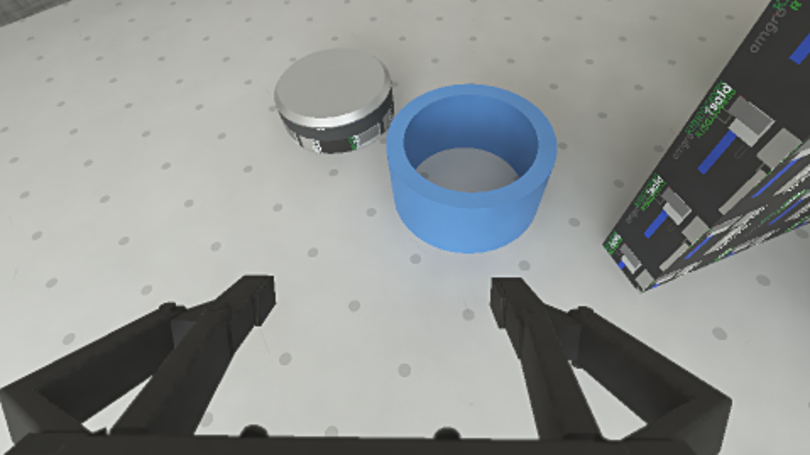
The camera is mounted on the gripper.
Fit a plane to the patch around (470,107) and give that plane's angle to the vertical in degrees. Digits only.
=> 0
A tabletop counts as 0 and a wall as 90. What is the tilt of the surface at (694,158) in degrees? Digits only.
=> 90
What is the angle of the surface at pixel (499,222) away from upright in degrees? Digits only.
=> 0
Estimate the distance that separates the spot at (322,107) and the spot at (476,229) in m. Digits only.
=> 0.135
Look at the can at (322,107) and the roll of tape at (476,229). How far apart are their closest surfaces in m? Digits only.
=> 0.028
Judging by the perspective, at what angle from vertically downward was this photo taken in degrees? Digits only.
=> 32
